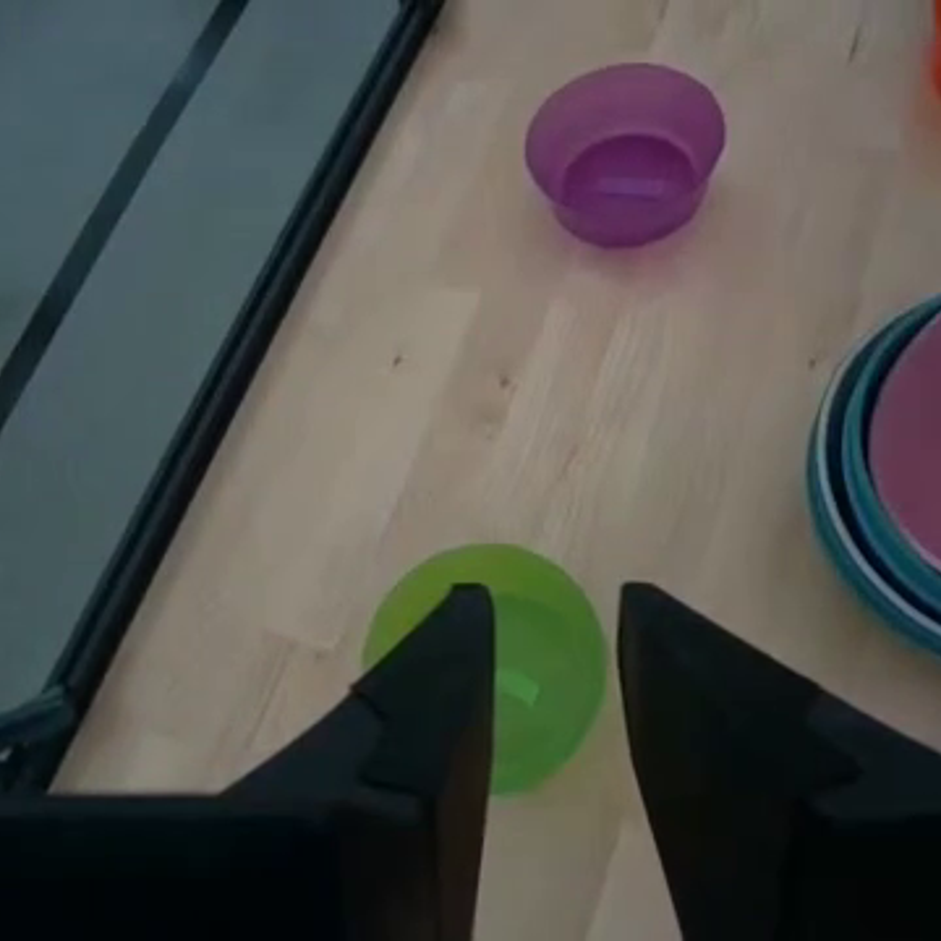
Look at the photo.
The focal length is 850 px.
Q: Going from the purple bowl at column 628, row 126 to the lime green bowl at column 552, row 649, what are the camera-frame left/right, up/down and forward/back distances? (in centimetres) Use signs: + is right and down and forward.
A: -5.6, 31.4, -9.8
Q: Is the purple bowl at column 628, row 126 narrower than 20 cm or not? Write 1 for yes and 0 for no.
A: 1
